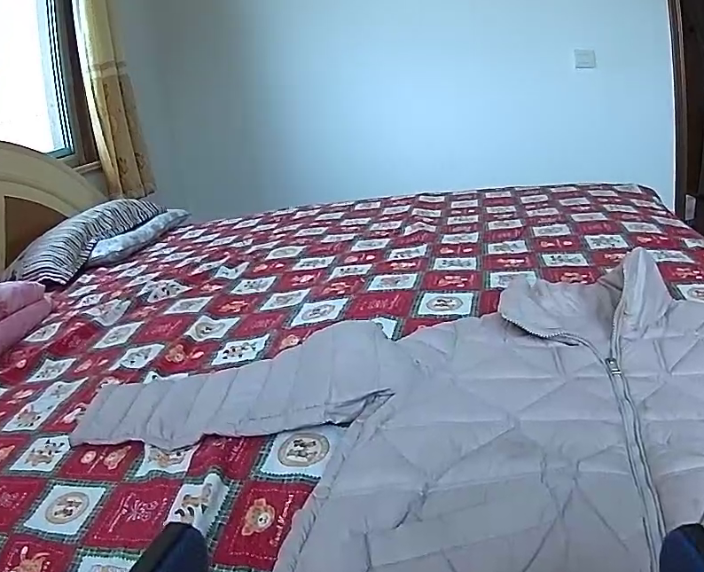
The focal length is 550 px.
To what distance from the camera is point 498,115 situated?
7.515ft

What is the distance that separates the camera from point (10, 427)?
0.64 metres

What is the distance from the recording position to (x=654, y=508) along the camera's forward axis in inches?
11.53

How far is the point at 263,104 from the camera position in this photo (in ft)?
8.10

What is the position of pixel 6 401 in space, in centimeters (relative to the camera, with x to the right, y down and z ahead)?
(-55.9, 15.6, 73.1)

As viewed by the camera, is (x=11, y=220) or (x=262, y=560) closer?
(x=262, y=560)

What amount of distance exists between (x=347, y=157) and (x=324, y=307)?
177.2cm

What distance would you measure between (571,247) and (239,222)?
43.36 inches

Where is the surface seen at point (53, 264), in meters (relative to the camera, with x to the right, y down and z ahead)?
(-0.841, -0.087, 1.371)

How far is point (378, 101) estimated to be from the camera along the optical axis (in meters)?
2.38

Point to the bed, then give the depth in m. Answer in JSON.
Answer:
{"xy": [11, 522], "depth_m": 0.435}

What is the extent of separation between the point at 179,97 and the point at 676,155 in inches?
93.68

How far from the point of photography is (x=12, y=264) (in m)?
1.46

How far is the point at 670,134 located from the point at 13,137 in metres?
2.75

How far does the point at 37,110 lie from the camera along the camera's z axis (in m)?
1.90

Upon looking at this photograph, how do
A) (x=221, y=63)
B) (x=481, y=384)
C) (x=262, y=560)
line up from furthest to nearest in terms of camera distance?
1. (x=221, y=63)
2. (x=481, y=384)
3. (x=262, y=560)

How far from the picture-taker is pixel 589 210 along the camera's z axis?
116.5 cm

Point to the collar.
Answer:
[605,301]

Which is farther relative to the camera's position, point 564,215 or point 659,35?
point 659,35
